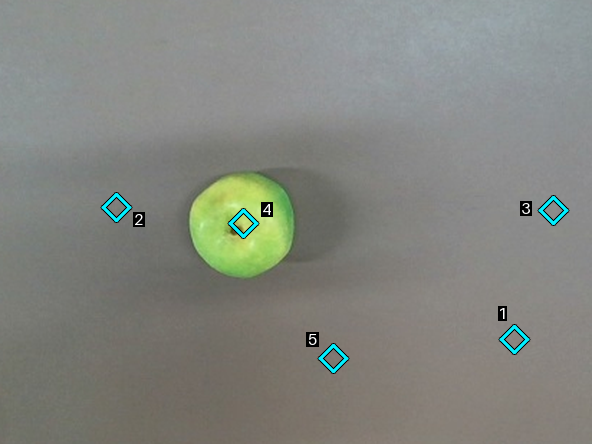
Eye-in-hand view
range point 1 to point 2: 371 mm.
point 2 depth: 494 mm.
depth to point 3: 452 mm.
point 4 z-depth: 417 mm.
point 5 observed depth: 508 mm.
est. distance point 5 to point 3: 235 mm.
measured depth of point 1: 484 mm.
